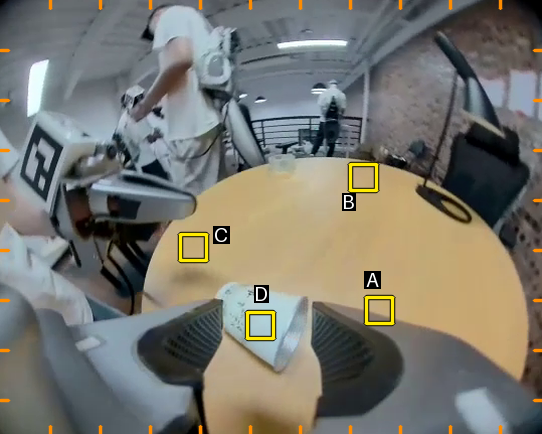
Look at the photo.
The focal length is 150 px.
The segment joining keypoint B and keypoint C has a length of 595 millimeters.
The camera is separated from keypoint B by 515 millimeters.
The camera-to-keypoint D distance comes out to 111 millimeters.
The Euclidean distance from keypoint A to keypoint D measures 162 millimeters.
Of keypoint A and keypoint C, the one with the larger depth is keypoint C.
